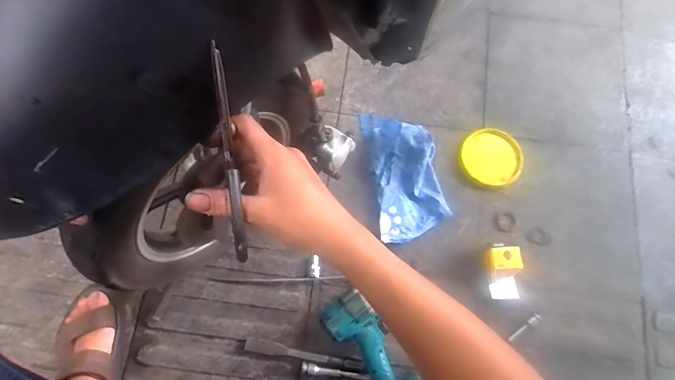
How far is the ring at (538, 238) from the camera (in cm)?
76.9
